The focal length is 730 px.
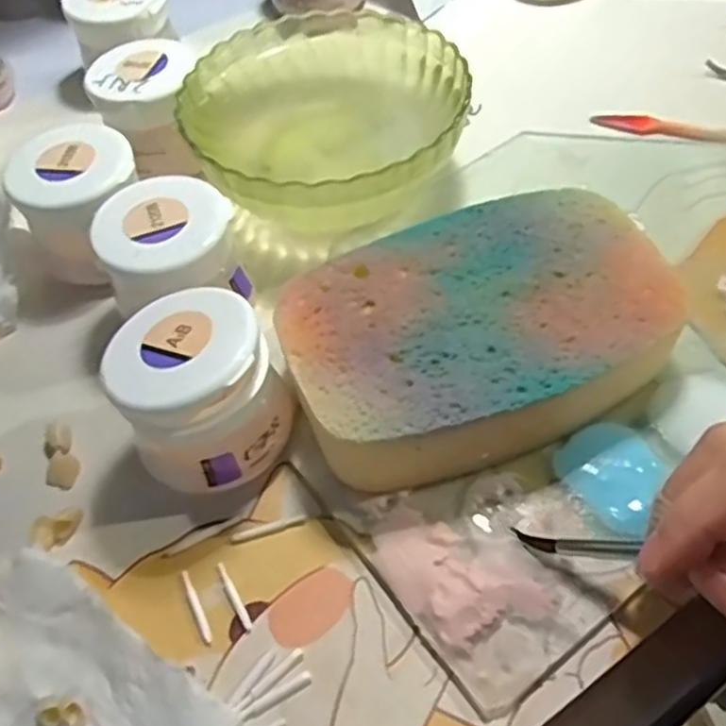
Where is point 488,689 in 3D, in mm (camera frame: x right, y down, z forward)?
(36, 93, 211)

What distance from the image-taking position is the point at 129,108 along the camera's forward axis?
12.67 inches

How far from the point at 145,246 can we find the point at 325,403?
90mm

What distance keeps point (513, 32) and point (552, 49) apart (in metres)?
0.029

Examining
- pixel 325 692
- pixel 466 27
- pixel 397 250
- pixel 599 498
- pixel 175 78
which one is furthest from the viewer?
pixel 466 27

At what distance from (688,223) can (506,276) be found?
10.7cm

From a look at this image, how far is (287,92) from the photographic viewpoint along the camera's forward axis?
35.3 centimetres

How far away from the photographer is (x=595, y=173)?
332 mm

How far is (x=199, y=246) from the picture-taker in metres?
0.263

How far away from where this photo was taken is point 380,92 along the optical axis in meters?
0.349

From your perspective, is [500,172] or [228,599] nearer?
[228,599]

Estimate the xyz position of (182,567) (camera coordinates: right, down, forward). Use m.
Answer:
(-0.059, 0.067, 0.241)

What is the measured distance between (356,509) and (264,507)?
0.032 m

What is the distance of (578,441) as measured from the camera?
0.832 ft

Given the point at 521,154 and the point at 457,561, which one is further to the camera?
the point at 521,154

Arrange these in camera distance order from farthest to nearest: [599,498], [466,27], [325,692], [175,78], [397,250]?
[466,27] → [175,78] → [397,250] → [599,498] → [325,692]

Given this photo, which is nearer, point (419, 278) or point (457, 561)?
point (457, 561)

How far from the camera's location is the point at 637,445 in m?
0.251

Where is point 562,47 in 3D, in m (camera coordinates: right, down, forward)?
(0.117, -0.185, 0.424)

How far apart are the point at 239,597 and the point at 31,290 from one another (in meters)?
0.164

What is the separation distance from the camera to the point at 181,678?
21.6 cm

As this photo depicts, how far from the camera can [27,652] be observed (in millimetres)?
230

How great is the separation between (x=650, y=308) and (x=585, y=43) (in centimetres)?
24.7
